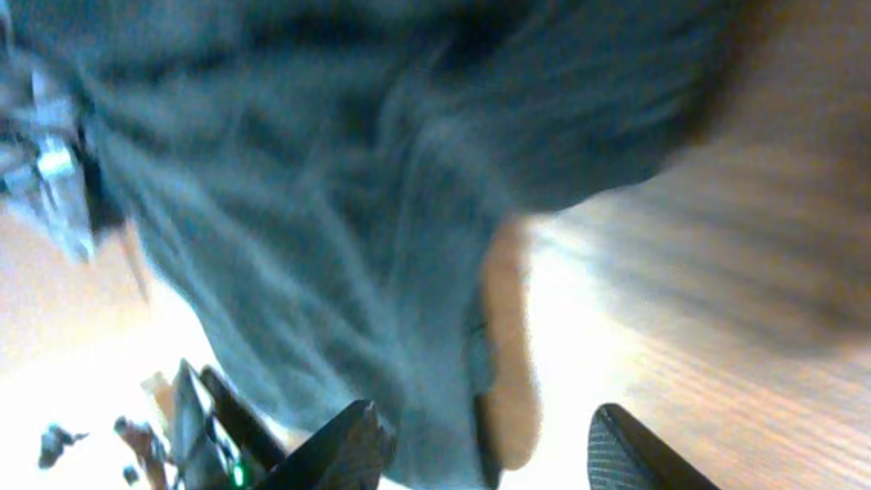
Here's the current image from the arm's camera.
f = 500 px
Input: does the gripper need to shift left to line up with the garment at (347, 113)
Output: yep
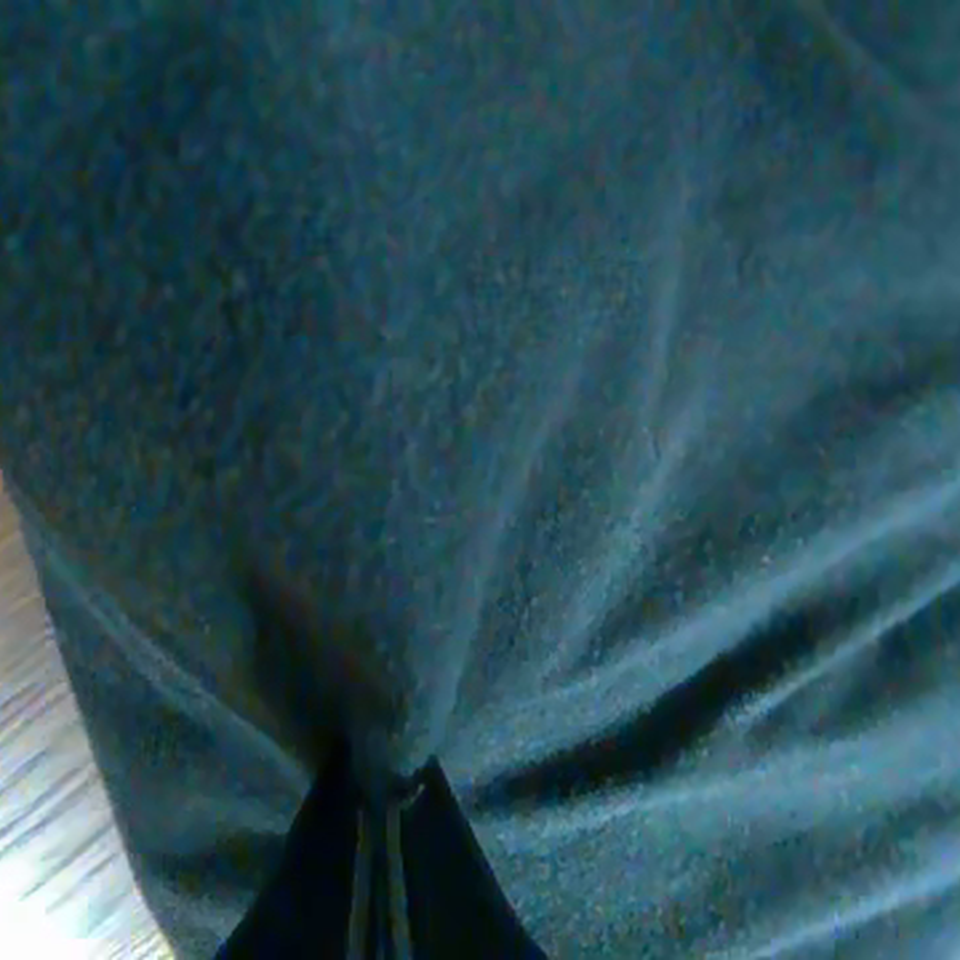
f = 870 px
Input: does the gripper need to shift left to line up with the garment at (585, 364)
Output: nope
